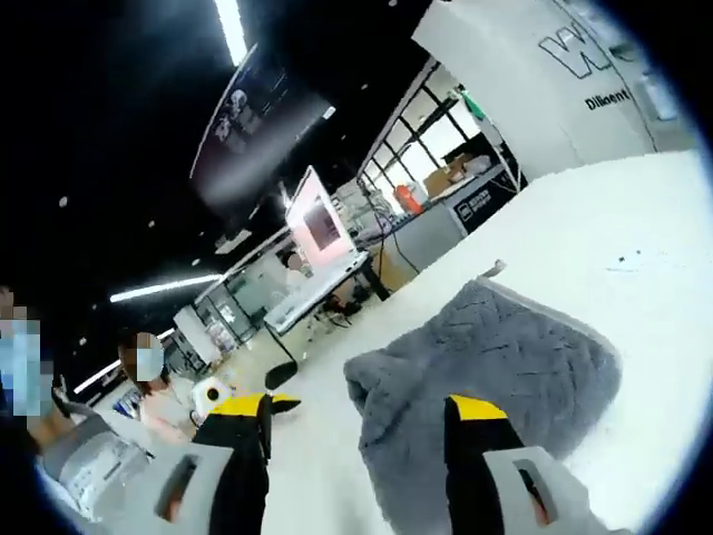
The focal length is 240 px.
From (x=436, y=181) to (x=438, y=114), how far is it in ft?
5.146

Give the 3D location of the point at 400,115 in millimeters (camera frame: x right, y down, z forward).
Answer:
(777, -3161, 3476)

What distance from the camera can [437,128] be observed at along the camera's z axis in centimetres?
311.0

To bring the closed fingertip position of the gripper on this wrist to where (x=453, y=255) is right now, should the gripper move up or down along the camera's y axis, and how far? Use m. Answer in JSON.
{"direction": "up", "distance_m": 0.133}

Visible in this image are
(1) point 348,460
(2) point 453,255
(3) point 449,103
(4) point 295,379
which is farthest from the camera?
(3) point 449,103

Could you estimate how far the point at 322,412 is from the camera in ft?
1.064

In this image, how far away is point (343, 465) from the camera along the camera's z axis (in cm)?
20.5

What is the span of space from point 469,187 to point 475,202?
0.472ft

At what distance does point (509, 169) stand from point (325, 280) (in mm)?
2312

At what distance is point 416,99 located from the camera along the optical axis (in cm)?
293.2

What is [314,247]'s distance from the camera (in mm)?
711

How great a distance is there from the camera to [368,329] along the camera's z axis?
0.518m

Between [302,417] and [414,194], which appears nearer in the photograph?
[302,417]

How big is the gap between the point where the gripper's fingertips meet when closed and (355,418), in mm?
188

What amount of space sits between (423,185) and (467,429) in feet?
9.555

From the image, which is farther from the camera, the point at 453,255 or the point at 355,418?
the point at 453,255

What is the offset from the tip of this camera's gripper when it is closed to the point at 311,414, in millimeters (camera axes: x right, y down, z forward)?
(-88, 154, 208)

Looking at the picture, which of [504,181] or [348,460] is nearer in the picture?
[348,460]

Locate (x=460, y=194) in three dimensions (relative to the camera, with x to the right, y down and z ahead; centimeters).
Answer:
(90.8, -81.0, 184.0)

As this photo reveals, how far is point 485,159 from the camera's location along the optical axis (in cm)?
194.5

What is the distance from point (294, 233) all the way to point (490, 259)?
0.624 m

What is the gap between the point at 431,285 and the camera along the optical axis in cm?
50.8

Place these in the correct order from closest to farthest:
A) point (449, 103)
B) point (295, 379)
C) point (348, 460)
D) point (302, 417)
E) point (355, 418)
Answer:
point (348, 460)
point (355, 418)
point (302, 417)
point (295, 379)
point (449, 103)

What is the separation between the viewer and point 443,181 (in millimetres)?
2426

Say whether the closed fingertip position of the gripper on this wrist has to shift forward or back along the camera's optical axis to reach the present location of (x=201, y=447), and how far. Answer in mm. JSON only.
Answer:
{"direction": "back", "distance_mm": 75}

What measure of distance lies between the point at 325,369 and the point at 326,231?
0.346 meters

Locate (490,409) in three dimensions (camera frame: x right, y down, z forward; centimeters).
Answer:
(5.7, 5.4, 8.0)
